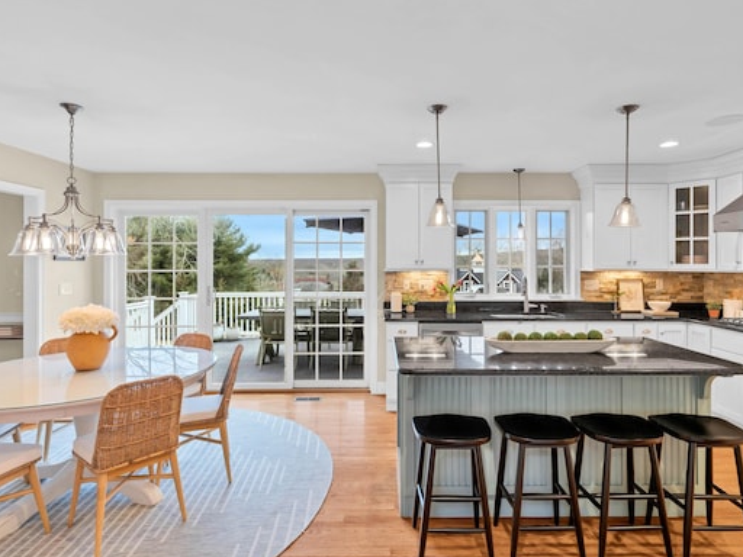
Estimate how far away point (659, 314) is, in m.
4.645
